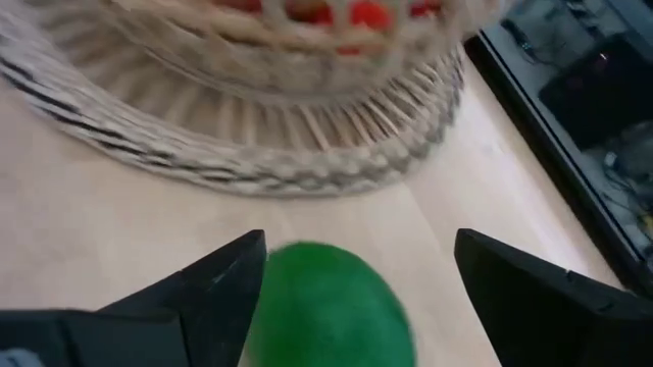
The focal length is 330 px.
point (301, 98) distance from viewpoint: 213 mm
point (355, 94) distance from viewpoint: 235 mm
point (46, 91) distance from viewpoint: 164 mm
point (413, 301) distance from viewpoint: 197 mm
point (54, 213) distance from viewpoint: 147 mm
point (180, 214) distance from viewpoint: 167 mm
